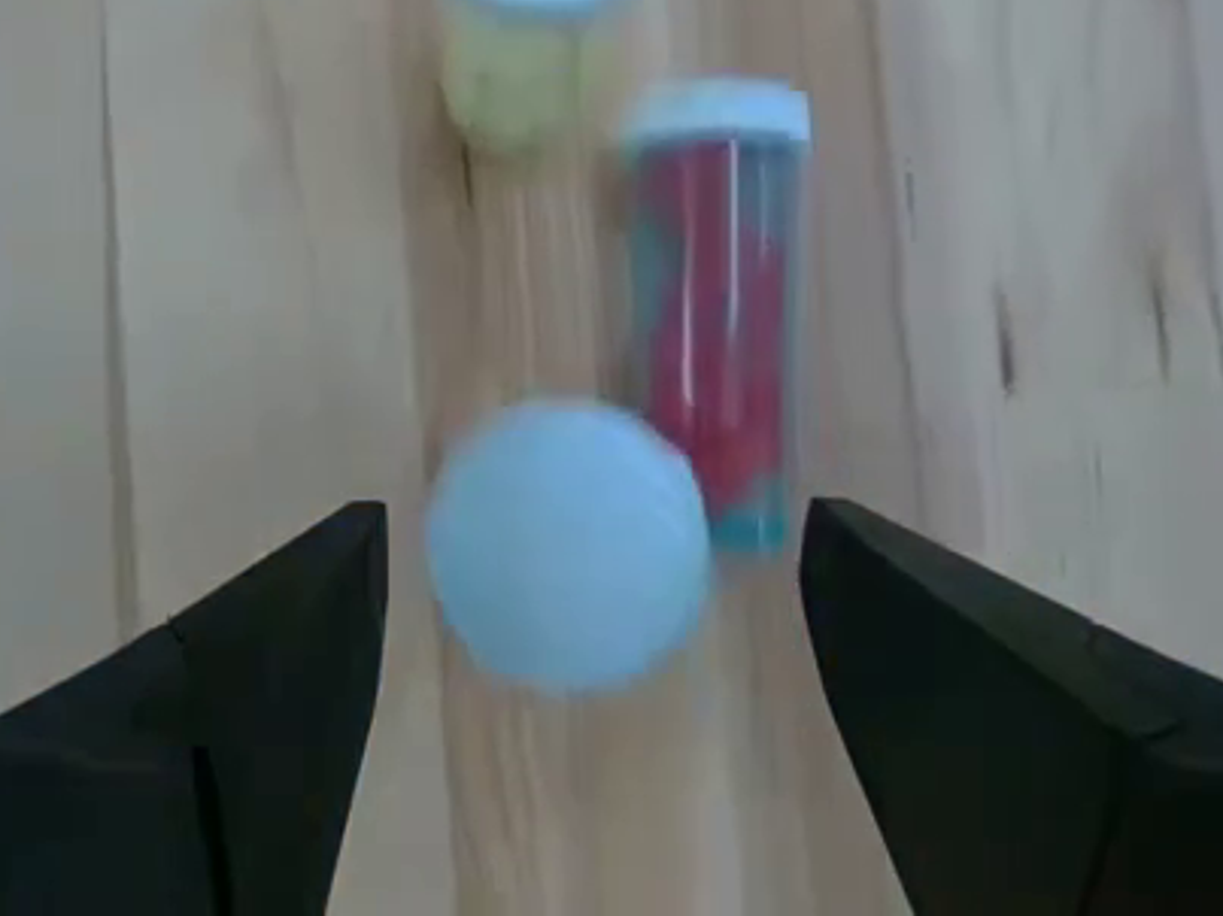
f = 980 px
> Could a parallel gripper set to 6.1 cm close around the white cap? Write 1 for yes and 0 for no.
1
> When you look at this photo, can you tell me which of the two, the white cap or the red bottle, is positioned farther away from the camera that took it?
The red bottle, it's more distant.
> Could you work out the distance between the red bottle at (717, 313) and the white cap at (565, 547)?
Estimated: 5.8 cm.
